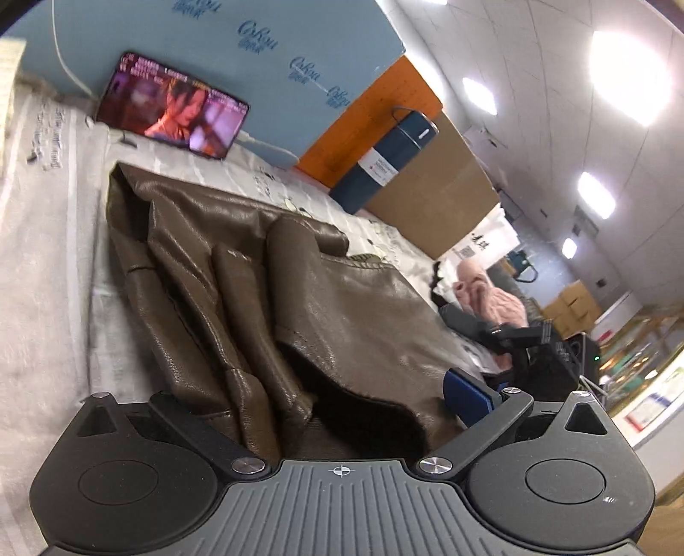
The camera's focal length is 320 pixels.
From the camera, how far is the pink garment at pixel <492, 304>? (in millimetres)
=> 515 mm.
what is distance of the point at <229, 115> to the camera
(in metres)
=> 0.285 m.
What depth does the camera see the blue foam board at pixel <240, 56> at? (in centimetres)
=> 25.0 cm.
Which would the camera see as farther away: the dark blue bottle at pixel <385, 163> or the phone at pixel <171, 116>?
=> The dark blue bottle.
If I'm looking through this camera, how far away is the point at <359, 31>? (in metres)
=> 0.304 m.
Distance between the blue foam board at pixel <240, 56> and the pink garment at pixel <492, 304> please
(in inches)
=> 20.6 in.
